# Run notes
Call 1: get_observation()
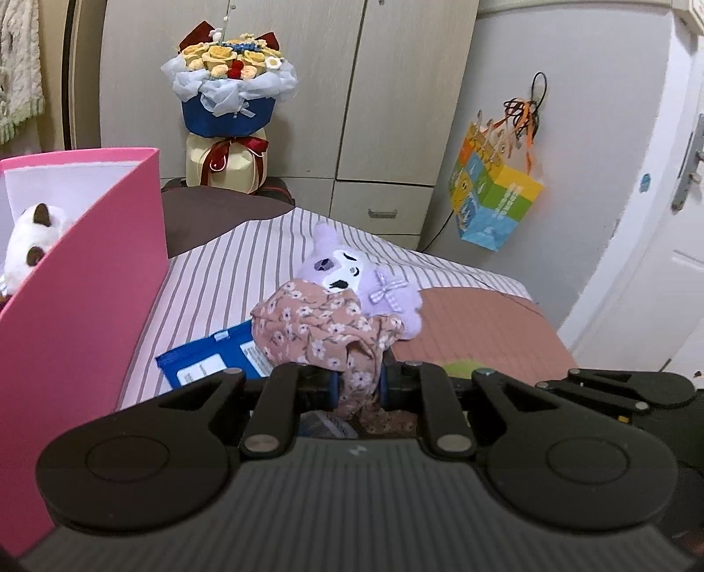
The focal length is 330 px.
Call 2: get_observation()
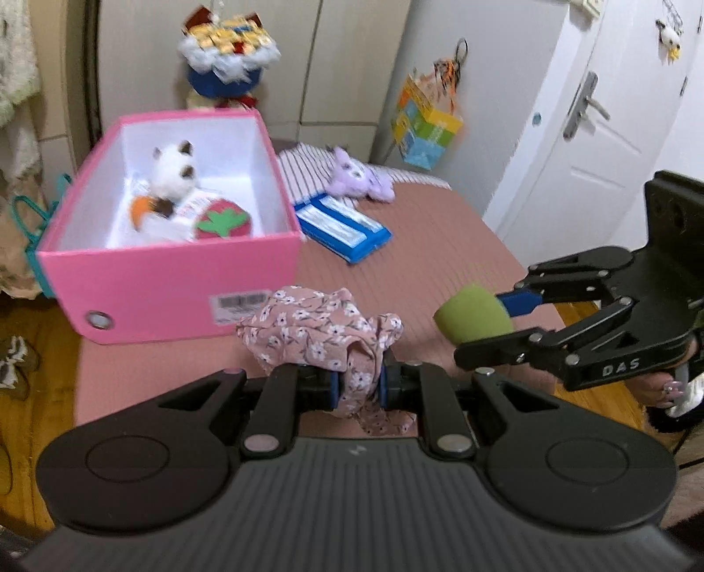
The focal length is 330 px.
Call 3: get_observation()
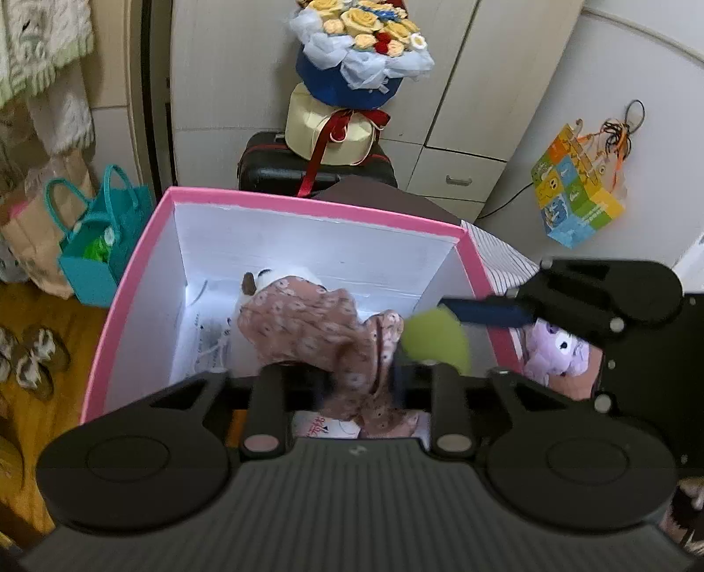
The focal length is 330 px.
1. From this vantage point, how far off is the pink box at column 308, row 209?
Approx. 19.9 centimetres
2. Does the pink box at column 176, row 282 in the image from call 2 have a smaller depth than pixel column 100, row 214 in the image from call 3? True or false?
True
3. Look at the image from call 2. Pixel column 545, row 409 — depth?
Approx. 6.9 centimetres
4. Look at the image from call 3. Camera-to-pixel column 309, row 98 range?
Approx. 56.9 centimetres
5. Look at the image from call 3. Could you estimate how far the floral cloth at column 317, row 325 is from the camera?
Approx. 11.9 centimetres
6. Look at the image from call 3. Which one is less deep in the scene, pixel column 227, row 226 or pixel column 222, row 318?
Pixel column 227, row 226
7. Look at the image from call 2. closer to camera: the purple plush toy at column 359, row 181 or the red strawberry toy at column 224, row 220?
The red strawberry toy
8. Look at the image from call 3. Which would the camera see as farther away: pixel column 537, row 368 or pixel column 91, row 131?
Pixel column 91, row 131
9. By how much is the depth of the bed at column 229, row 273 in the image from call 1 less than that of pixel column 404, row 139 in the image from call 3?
61.5 centimetres
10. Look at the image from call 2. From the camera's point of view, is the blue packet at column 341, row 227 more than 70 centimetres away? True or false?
False
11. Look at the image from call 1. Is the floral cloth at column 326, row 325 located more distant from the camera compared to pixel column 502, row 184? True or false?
False
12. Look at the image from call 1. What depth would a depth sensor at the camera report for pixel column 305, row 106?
Approx. 79.2 centimetres
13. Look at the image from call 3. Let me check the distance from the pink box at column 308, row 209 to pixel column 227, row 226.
Approx. 5.6 centimetres
